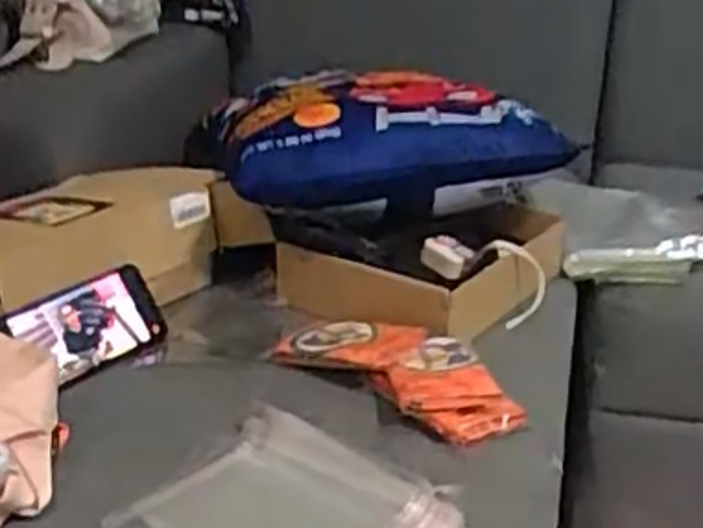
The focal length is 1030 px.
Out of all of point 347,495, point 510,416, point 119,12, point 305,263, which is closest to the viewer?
point 347,495

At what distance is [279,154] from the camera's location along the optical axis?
1.057m

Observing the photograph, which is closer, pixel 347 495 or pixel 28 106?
pixel 347 495

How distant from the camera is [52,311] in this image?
911 mm

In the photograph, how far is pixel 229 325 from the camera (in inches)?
41.65

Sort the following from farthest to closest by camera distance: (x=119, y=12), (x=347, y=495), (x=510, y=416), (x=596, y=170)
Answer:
(x=596, y=170) > (x=119, y=12) > (x=510, y=416) > (x=347, y=495)

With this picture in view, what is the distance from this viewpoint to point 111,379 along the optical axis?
0.910 meters

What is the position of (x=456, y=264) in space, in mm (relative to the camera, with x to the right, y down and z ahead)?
(108, 1, 1047)

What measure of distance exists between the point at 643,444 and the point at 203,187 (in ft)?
1.968

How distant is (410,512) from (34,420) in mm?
285

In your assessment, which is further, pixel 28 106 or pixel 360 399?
pixel 28 106

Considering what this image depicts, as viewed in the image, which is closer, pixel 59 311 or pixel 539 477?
pixel 539 477

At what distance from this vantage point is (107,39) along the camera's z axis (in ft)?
4.051

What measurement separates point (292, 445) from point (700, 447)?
0.608 meters

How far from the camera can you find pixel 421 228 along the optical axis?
1.107 meters

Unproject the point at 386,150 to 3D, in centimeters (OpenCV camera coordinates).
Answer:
(3.6, -11.5, 104.3)

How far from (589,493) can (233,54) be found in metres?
0.821

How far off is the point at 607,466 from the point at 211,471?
61.3cm

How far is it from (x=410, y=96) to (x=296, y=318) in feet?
0.878

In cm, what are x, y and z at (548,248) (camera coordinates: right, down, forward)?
(21.9, -1.7, 113.3)

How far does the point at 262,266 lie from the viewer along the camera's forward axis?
42.02 inches

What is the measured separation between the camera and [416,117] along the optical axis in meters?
1.028

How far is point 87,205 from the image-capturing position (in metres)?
1.019
